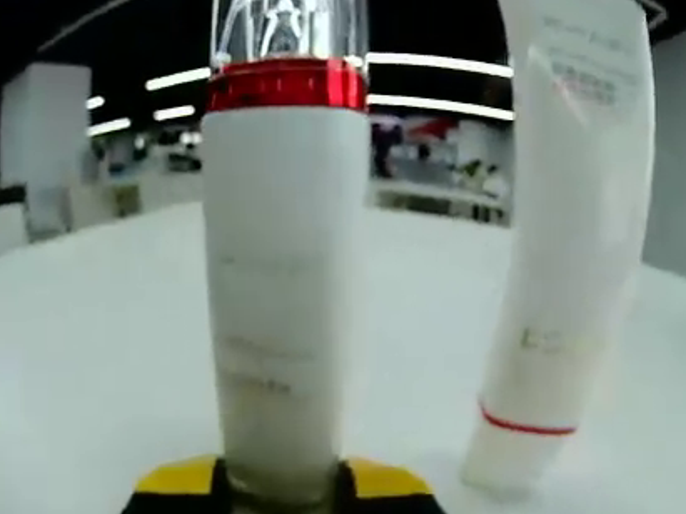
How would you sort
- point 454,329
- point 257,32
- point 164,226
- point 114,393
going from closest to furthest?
point 257,32 < point 114,393 < point 454,329 < point 164,226

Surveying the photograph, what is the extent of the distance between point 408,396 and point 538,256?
108 millimetres

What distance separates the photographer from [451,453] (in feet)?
0.422

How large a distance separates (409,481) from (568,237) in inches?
3.11

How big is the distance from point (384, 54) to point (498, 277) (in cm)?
452.8

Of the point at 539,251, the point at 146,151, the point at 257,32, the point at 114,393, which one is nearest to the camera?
the point at 257,32

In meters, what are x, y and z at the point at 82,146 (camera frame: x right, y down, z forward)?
(-3.149, -1.544, 3.423)

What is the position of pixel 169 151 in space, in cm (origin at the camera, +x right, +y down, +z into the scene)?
(-236.8, -157.8, 443.5)

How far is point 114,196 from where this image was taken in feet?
9.759

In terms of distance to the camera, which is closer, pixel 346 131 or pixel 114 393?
pixel 346 131

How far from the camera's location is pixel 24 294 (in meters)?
0.245

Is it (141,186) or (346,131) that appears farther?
(141,186)

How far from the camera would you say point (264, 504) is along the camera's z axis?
9.5 centimetres

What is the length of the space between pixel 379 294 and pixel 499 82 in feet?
16.562

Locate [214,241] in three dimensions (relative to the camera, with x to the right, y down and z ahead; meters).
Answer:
(-0.028, -0.004, 0.075)

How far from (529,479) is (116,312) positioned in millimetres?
281

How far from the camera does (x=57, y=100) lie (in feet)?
9.901

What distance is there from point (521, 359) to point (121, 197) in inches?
142.74

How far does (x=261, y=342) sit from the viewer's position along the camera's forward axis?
75 mm

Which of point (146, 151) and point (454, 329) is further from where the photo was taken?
point (146, 151)

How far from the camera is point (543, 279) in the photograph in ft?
0.290

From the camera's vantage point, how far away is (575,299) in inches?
3.28

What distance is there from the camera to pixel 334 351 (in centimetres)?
7.9
